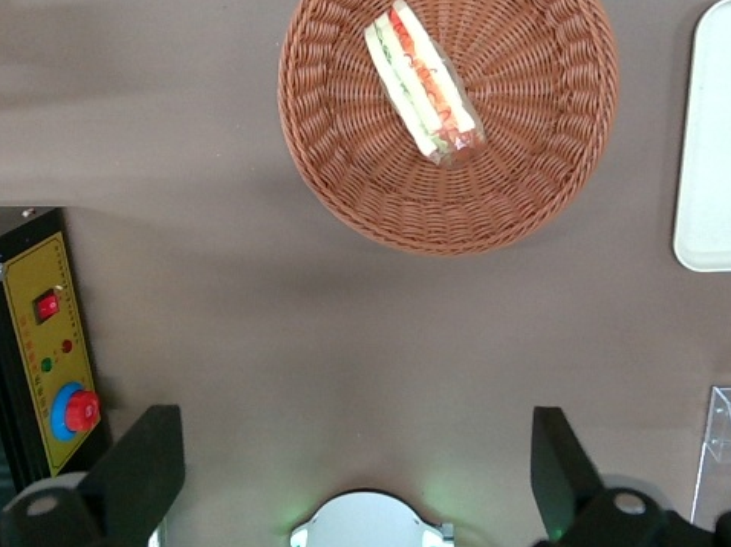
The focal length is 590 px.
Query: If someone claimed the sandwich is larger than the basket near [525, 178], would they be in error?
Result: yes
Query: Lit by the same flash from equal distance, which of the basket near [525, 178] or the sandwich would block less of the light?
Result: the sandwich
